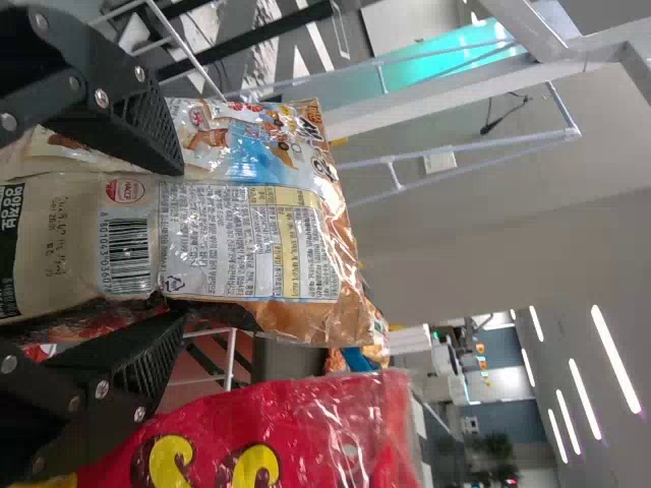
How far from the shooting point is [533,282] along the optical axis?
5.377ft

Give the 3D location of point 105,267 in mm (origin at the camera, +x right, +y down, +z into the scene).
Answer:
(-88, 10, 156)

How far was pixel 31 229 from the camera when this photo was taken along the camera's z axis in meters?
0.16

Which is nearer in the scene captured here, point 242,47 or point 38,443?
point 38,443

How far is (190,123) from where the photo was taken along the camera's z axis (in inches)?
7.66

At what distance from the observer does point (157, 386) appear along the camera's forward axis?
0.14m

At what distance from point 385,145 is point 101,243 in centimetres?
166.7

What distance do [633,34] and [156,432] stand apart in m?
0.31

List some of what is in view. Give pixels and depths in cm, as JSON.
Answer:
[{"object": "brown-and-silver bag", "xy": [245, 238], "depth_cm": 17.8}, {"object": "red bag", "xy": [295, 432], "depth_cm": 13.9}]

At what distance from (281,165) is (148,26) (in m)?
2.10

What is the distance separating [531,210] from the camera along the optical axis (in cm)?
132.7

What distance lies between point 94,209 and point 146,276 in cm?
3.6

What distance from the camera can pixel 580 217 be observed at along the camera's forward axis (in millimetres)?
1325

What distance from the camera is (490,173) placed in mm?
1430

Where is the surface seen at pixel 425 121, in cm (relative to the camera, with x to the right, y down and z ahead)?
(40.7, -51.3, 170.2)

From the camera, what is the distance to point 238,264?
172 mm

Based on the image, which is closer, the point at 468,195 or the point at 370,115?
the point at 370,115

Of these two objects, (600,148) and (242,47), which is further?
(242,47)
